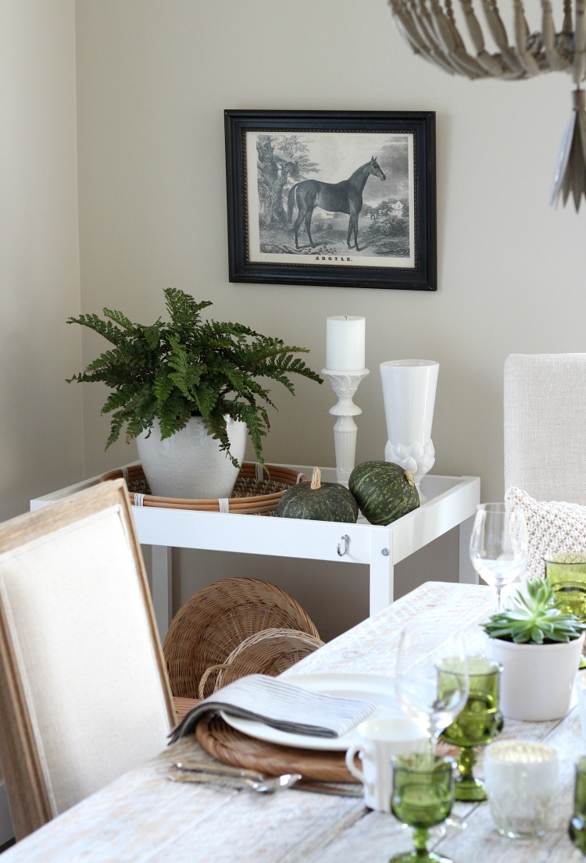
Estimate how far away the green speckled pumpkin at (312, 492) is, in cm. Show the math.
Edges: (278, 504), (359, 510)
True size ≈ 15.4 cm
Size in pixels = √((359 − 278)² + (510 − 504)²) = 81 px
Focal length ≈ 2150 px
Depth = focal length × true size / size in pixels = 2150 × 15.4 / 81 = 408.8 cm
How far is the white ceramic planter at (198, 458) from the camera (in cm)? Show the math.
Edges: (136, 447), (246, 447)
True size ≈ 21.8 cm
Size in pixels = 246 − 136 = 110 px
Depth = focal length × true size / size in pixels = 2150 × 21.8 / 110 = 426.1 cm
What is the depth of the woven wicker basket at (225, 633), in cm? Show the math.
Edges: (170, 684), (312, 620)
True size ≈ 32.7 cm
Size in pixels = √((312 − 170)² + (684 − 620)²) = 156 px
Depth = focal length × true size / size in pixels = 2150 × 32.7 / 156 = 450.7 cm
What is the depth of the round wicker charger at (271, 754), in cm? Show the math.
Edges: (194, 733), (356, 780)
True size ≈ 22.0 cm
Size in pixels = √((356 − 194)² + (780 − 733)²) = 169 px
Depth = focal length × true size / size in pixels = 2150 × 22.0 / 169 = 279.9 cm
